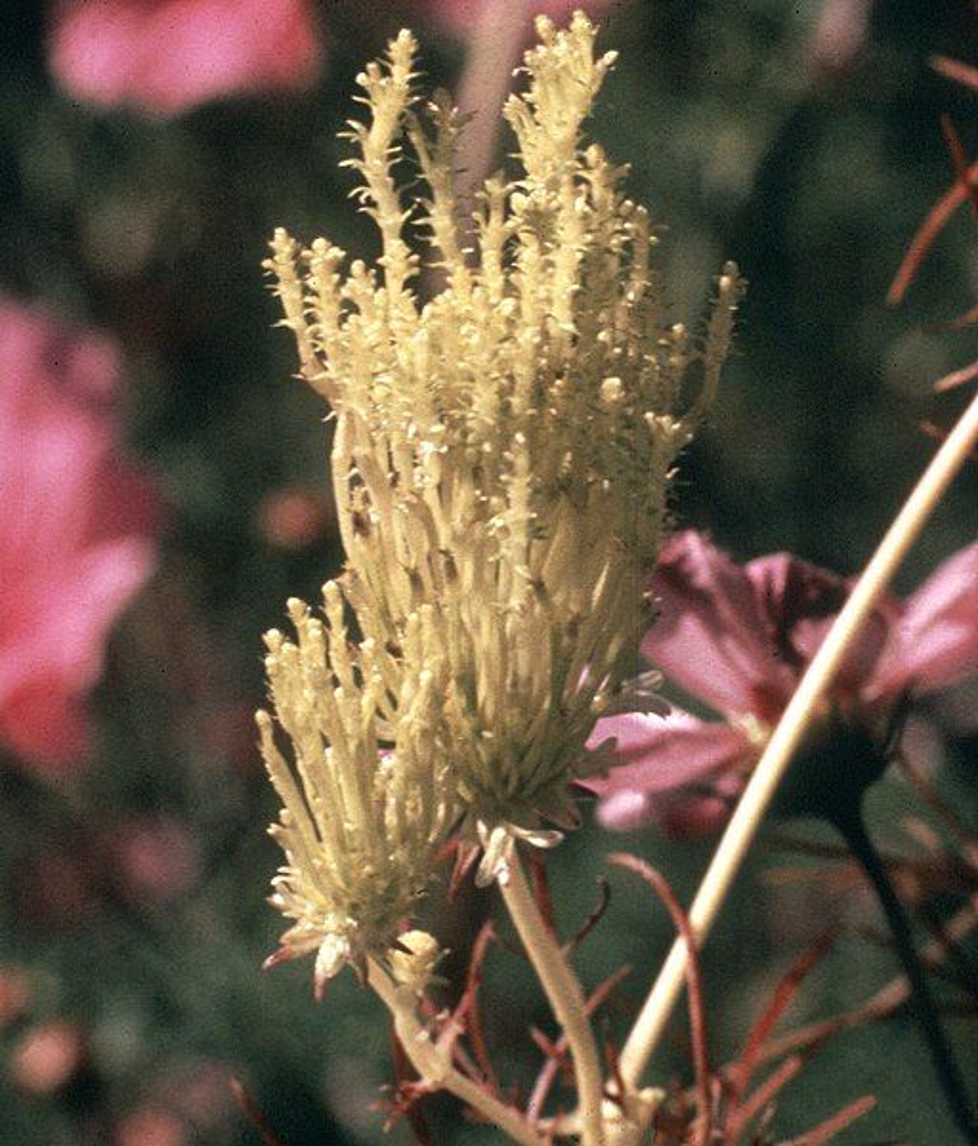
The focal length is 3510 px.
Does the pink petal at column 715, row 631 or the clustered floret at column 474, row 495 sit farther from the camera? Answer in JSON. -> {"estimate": "pink petal"}
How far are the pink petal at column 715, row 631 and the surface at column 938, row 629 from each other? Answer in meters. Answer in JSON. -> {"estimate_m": 0.032}
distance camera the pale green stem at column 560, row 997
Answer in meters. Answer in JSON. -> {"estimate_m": 0.415}
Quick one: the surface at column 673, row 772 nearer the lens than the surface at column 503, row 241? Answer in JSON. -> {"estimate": false}
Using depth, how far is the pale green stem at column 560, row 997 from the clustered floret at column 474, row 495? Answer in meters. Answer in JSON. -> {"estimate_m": 0.062}
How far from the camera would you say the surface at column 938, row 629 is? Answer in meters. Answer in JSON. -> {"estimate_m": 0.491}
